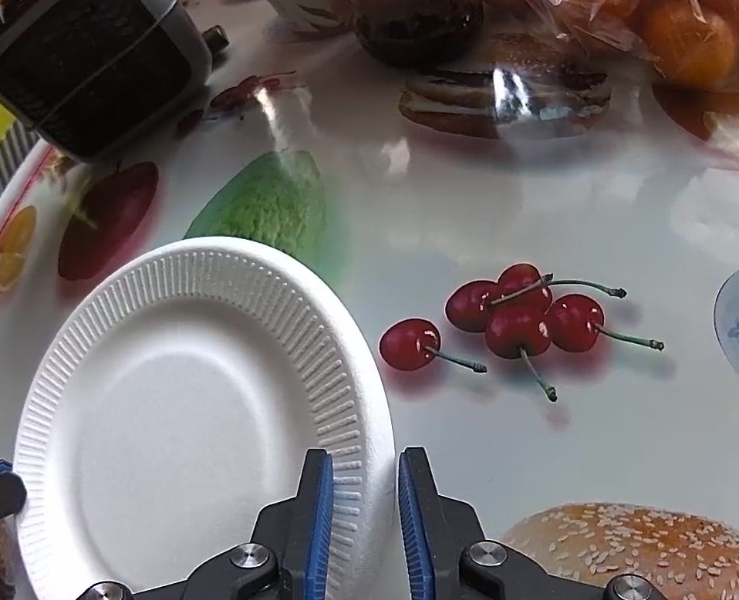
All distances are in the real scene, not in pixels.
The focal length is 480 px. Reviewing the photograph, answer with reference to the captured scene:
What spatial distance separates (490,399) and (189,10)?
42.8 centimetres

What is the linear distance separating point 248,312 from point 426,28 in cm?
15.0

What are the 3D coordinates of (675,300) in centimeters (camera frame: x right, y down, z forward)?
(9.5, -0.2, 12.6)

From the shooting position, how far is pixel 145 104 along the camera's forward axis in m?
0.245

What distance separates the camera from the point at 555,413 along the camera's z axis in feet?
0.410

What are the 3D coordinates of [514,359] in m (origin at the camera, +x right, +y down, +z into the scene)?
(0.043, 0.017, 0.136)

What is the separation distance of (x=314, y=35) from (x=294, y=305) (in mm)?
197

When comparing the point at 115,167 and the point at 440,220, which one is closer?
the point at 440,220

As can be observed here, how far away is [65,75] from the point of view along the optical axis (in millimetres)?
203

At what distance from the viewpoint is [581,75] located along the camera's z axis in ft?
0.587

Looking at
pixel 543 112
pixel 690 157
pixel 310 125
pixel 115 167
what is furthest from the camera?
pixel 115 167

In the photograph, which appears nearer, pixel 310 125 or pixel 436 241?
pixel 436 241

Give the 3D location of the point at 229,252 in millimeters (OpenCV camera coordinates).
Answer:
(-51, -18, 167)

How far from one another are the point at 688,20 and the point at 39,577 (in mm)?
345

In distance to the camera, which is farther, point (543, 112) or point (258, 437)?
point (543, 112)

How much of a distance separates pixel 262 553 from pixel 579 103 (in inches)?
7.57

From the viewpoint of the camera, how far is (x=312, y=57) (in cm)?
24.6

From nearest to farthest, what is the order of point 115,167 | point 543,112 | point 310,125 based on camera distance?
point 543,112 → point 310,125 → point 115,167

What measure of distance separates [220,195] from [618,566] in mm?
215

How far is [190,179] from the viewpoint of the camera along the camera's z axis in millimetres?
229

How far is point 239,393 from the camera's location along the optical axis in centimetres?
15.6

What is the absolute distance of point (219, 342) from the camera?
0.543 ft

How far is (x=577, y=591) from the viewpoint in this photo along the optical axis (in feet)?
0.218
